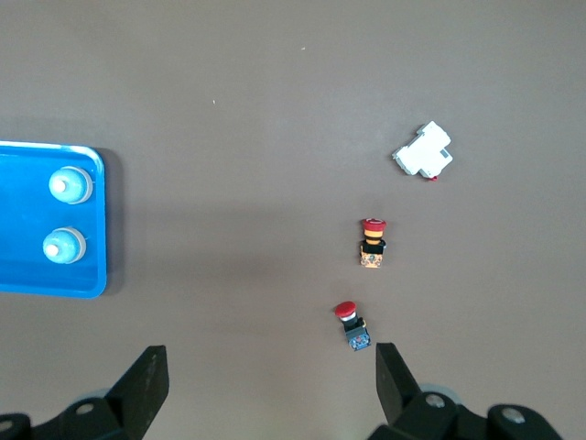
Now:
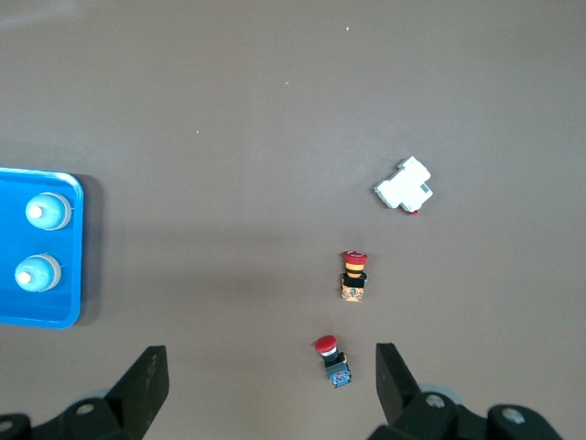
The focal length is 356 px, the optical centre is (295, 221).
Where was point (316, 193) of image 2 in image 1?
[334, 161]
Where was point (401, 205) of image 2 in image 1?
[420, 172]
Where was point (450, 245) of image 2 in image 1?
[468, 210]
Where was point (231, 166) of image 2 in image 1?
[248, 135]
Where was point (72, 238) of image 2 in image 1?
[95, 212]
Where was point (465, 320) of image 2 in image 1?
[483, 285]
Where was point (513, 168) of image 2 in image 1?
[535, 131]
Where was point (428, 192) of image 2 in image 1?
[448, 157]
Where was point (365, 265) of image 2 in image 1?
[384, 232]
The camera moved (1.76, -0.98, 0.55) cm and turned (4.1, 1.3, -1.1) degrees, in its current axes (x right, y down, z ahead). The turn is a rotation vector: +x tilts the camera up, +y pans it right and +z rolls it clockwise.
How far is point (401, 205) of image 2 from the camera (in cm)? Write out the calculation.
In image 1: (420, 172)
Lens distortion: small
Corrected for the turn = (420, 172) rotated by (-4.1, -1.3, 1.1) degrees = (411, 200)
Disparity in x = 411 - 401 = 10 px
Pixels from centre = 411 - 295 = 116 px
Depth = (focal length * move right - pixels from centre * move ahead) / disparity = (356 * 1.76 - 116 * 0.55) / 10 = (626.56 - 63.8) / 10 = 562.76 / 10 = 56.3 cm
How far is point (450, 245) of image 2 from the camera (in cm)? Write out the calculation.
In image 1: (468, 210)
Lens distortion: small
Corrected for the turn = (468, 210) rotated by (-4.1, -1.3, 1.1) degrees = (458, 239)
Disparity in x = 458 - 450 = 8 px, too small to triangulate
Estimated depth: about 58.5 cm
